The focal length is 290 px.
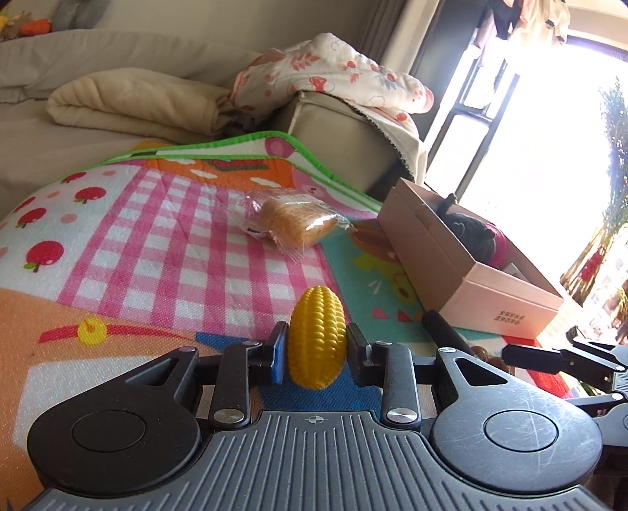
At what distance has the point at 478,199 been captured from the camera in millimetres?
2456

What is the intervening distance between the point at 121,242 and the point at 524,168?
2780 mm

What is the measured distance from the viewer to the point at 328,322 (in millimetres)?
136

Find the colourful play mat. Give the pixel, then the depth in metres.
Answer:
(156, 220), 0.208 metres

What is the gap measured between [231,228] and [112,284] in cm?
12.1

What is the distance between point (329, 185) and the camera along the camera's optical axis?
0.431 m

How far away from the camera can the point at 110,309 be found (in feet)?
0.435

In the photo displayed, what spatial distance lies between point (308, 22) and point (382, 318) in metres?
1.243

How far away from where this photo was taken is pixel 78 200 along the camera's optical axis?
0.184 meters

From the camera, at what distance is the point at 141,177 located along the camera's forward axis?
24.8 centimetres

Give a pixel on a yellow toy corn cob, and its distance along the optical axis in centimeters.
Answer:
(317, 334), 13.0 centimeters

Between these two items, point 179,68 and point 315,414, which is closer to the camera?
point 315,414

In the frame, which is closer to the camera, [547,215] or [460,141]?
[547,215]

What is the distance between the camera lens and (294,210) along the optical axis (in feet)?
0.770

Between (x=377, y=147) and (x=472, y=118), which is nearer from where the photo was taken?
(x=377, y=147)

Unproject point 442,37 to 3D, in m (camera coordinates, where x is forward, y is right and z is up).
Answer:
(0.769, 0.470, 0.813)

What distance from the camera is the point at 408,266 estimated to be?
298 millimetres

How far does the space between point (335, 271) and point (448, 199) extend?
23.4 cm

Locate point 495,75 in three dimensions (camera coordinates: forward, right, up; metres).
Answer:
(1.997, 1.726, 1.761)
